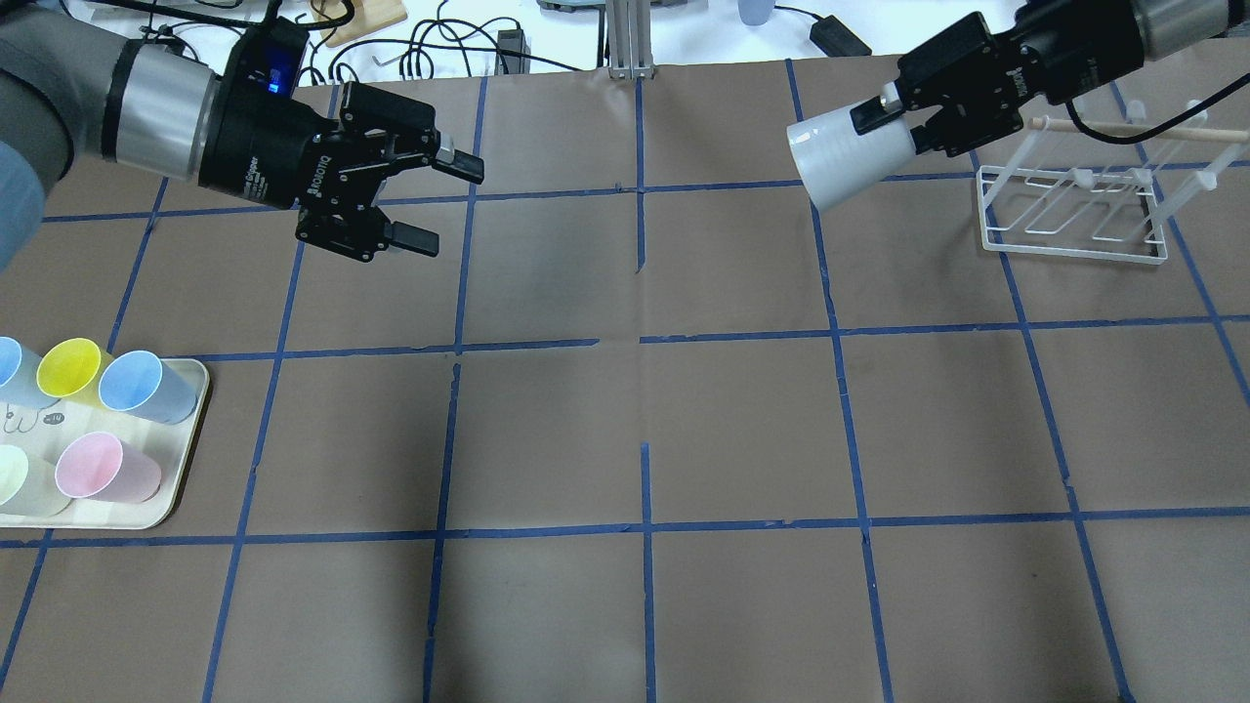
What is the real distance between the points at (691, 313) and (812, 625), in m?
0.398
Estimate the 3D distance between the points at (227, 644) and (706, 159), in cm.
85.7
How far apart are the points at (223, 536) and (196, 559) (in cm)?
3.8
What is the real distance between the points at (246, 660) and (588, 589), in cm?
38.2
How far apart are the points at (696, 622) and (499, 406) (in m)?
0.347
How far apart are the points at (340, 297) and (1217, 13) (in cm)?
92.9
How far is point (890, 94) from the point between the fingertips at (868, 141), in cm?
5.3
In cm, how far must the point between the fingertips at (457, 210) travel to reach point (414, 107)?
9.4
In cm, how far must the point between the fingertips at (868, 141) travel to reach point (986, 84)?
9.4
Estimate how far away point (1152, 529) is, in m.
0.757
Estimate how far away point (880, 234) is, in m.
0.928
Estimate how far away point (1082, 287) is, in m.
0.879
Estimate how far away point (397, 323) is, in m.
0.913
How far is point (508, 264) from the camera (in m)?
0.942
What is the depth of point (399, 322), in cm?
91.3
